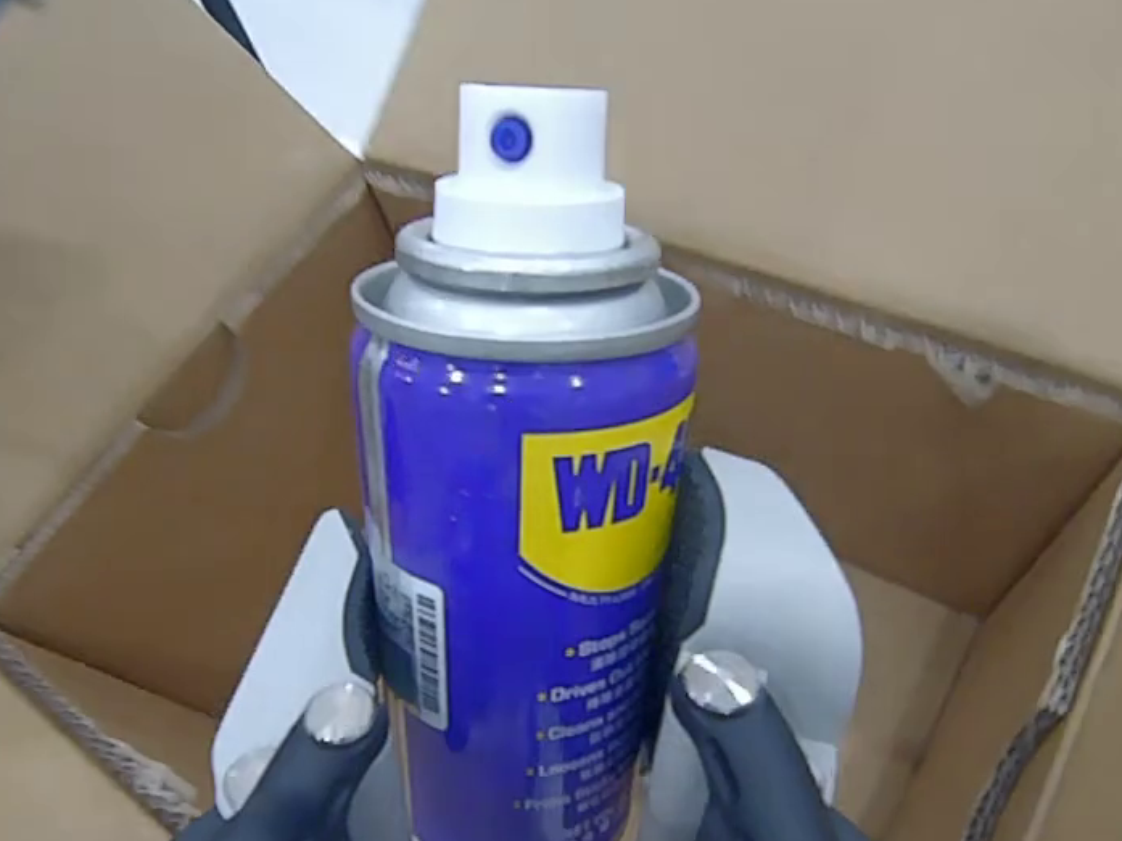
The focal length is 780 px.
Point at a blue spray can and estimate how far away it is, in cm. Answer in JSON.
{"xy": [520, 347], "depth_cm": 8.0}
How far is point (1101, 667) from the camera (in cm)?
16.3
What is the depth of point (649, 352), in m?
0.089
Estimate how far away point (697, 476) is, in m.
0.102
